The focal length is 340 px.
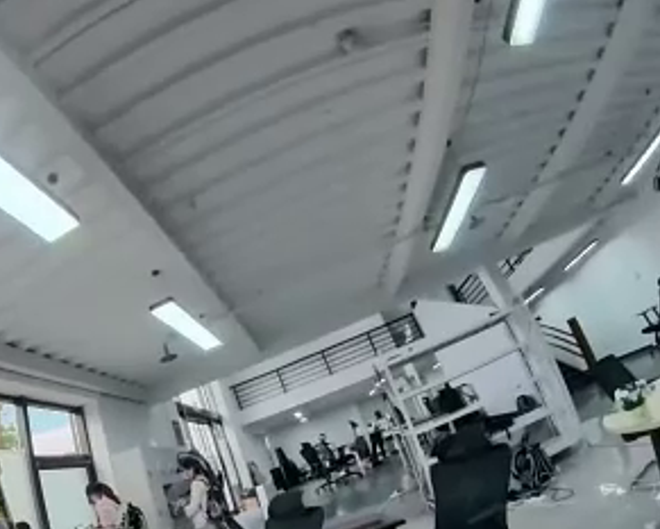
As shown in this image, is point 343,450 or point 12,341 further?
point 343,450

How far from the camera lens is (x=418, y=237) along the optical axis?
12.747ft

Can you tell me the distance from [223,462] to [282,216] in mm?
4079

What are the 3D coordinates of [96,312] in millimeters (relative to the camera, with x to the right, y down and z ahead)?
(-1990, 325, 2501)

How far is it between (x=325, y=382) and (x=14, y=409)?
14.330ft

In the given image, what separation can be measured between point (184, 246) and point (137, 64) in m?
1.36

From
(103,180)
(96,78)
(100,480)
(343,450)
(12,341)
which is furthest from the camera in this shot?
(343,450)

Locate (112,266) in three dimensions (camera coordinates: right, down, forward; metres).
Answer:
(-1.557, -0.060, 2.208)

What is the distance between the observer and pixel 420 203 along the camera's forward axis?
127.70 inches

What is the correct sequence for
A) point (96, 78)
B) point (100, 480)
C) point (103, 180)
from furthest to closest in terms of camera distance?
point (100, 480) > point (103, 180) > point (96, 78)

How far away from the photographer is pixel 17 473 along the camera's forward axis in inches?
70.70

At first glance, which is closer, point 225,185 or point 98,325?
point 225,185

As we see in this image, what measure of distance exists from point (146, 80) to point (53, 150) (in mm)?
576

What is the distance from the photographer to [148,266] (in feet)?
7.96

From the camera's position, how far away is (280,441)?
5.66 meters

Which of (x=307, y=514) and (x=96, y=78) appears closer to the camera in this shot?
(x=96, y=78)

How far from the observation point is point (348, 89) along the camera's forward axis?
2132 millimetres

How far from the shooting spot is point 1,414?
1970 millimetres

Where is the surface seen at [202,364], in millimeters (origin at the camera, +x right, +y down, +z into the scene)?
(-1676, 1320, 4293)

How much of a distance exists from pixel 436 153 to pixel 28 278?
10.065 feet

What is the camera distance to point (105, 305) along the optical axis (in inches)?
98.31

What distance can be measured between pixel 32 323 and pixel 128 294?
0.90 m

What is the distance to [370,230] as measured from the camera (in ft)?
11.86
